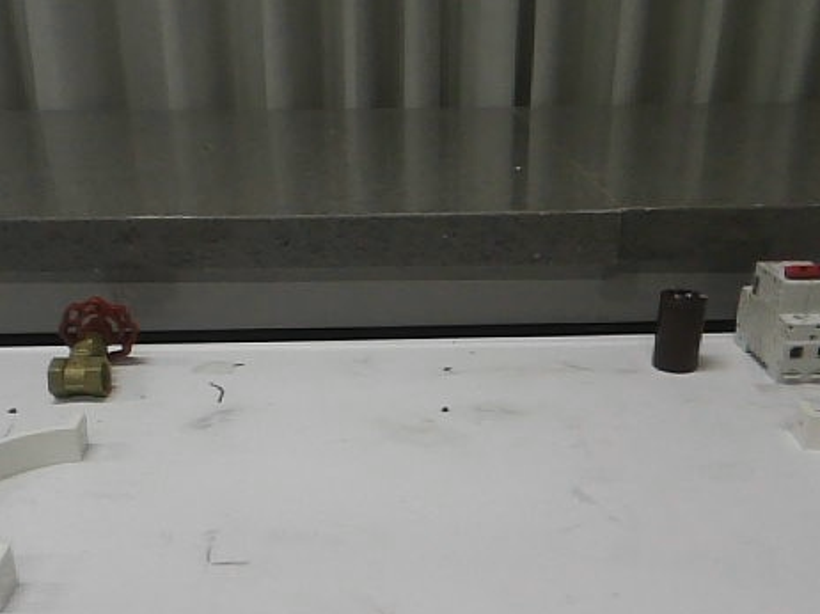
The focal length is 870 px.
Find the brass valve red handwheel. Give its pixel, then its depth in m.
(96, 329), 0.600 m
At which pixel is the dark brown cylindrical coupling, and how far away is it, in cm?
(678, 313), 57.6 cm
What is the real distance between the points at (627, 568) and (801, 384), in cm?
25.4
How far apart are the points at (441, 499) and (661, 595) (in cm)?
12.3
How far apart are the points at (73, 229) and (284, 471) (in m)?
0.270
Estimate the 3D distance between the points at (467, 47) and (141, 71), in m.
0.478
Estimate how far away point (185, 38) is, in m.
1.183
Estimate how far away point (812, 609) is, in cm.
36.7
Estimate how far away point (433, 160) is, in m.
1.252
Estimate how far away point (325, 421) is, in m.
0.540
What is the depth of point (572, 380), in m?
0.590
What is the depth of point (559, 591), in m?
0.382
